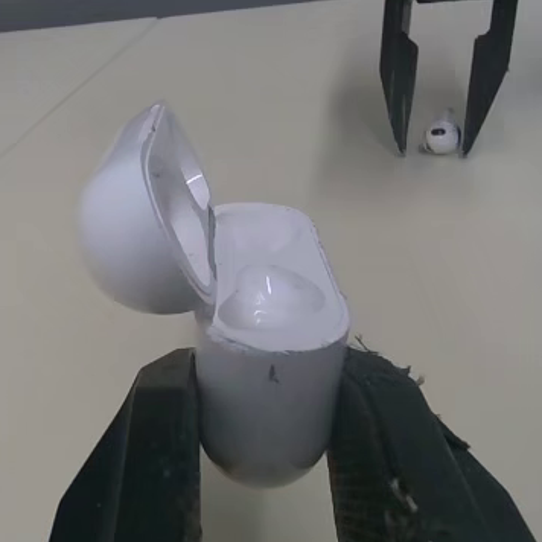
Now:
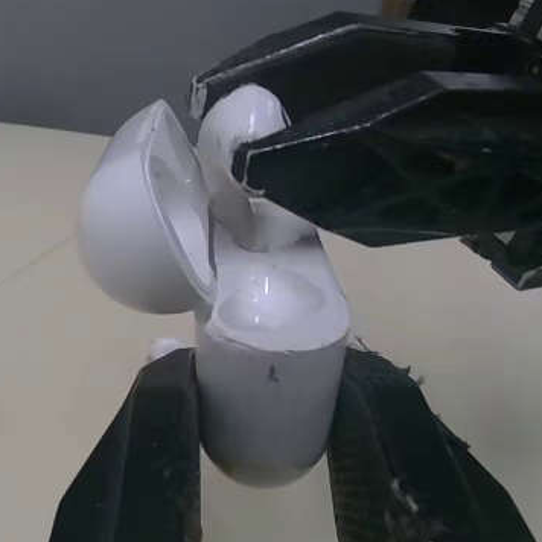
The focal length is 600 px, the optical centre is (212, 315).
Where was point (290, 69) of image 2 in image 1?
moved
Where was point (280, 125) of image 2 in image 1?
moved
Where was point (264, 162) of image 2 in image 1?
moved
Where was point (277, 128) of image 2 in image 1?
moved
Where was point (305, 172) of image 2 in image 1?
moved
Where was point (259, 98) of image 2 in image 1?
moved
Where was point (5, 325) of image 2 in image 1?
out of view
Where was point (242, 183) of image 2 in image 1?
moved
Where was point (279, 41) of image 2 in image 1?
out of view
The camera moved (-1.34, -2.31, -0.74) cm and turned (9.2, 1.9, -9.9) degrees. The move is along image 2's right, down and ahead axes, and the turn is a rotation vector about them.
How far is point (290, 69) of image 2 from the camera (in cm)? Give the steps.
Same point in image 1: it moved, so can't triangulate
Depth ≈ 10.1 cm
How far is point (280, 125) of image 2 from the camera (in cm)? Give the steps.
Same point in image 1: it moved, so can't triangulate
Depth ≈ 8.4 cm
